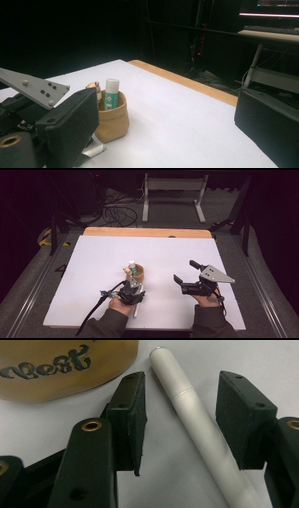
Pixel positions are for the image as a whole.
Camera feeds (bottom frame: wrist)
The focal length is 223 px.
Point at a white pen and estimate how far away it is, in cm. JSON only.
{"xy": [198, 433], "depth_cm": 9.9}
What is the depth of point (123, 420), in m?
0.071
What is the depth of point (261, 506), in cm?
8.7
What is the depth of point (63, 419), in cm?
11.1
